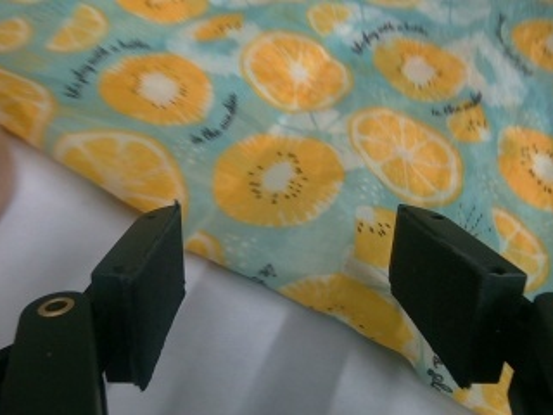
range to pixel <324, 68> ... 180 mm
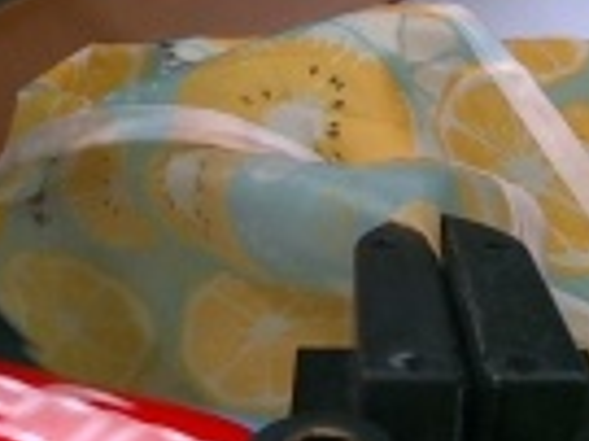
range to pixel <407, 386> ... 79 mm
